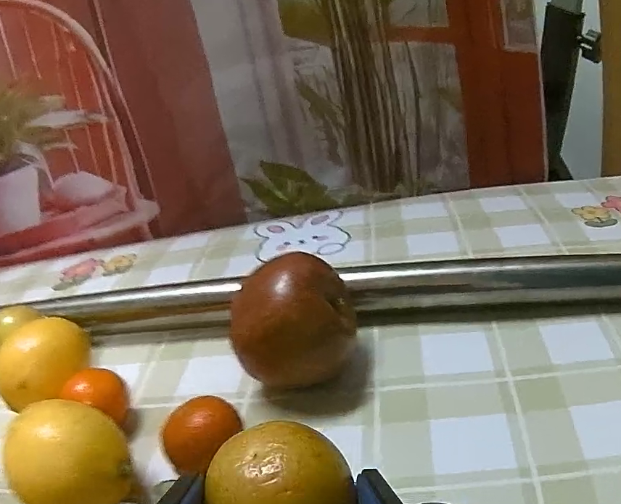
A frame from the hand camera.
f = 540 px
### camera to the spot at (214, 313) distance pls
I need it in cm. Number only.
31.3

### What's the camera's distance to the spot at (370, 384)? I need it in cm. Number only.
25.6

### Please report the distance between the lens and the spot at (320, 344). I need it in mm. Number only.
237

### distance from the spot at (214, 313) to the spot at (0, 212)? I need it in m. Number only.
0.526

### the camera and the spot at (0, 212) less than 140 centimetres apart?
yes

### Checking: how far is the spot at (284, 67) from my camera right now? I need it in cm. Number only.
60.0

